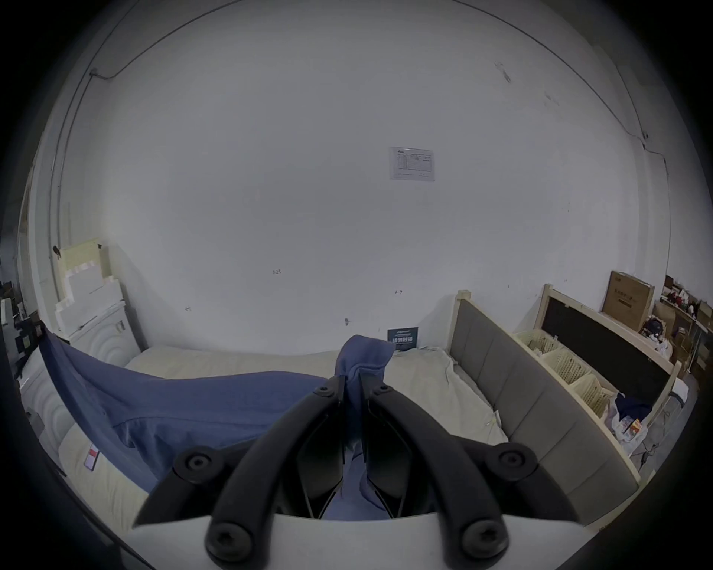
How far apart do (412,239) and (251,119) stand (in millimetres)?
1007

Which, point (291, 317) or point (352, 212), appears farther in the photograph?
point (291, 317)

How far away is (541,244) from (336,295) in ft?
4.430

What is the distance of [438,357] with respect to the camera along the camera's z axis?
99.5 centimetres

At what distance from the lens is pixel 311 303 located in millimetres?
1045

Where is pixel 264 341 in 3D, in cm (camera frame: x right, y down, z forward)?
(-52.0, 31.5, 109.1)

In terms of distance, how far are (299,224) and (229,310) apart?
61.4cm

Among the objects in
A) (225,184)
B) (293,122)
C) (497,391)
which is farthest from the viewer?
(225,184)

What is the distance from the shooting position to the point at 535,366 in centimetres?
46.3

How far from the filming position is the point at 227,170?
2.647ft

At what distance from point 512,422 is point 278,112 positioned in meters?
1.592

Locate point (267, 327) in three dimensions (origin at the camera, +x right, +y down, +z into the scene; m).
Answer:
(-0.483, 0.229, 1.068)

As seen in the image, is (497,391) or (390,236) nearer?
(497,391)

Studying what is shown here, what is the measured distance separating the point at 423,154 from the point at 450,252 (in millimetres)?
513

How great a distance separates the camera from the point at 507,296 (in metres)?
1.119

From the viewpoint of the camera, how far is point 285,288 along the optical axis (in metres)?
1.012

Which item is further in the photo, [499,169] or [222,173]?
[499,169]

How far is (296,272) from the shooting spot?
3.258ft

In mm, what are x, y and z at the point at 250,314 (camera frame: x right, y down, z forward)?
(-573, 158, 1040)

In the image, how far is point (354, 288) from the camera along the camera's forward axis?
3.403 ft

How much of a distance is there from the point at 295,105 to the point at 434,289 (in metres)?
1.165

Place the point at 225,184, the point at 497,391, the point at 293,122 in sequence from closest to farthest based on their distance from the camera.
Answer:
the point at 497,391
the point at 293,122
the point at 225,184

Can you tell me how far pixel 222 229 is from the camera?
89.6cm
